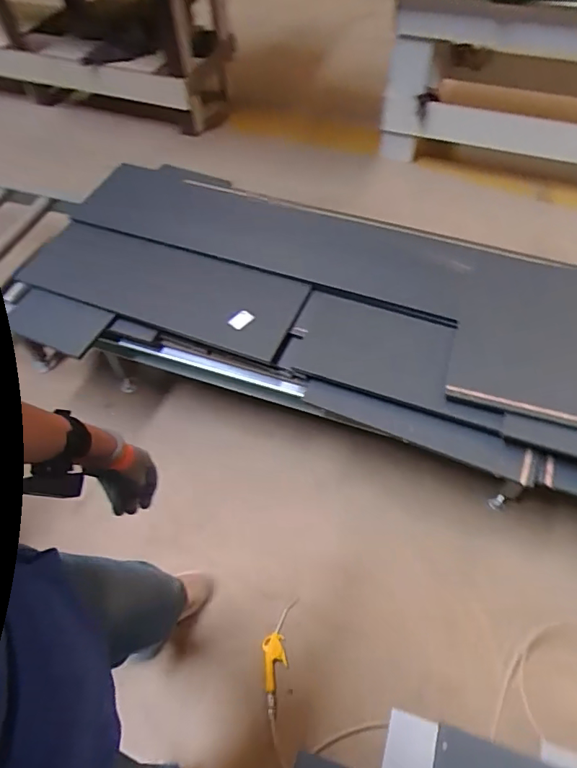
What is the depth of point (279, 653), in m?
1.271
